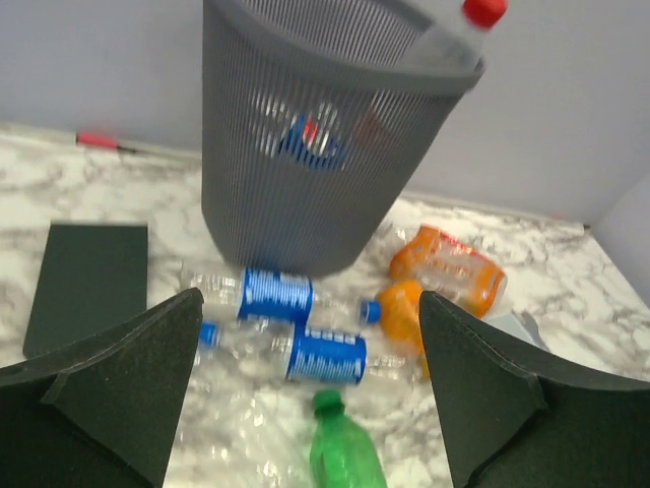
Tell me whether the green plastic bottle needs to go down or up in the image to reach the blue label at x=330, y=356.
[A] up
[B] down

[A]

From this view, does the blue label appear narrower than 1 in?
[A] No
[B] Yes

[A]

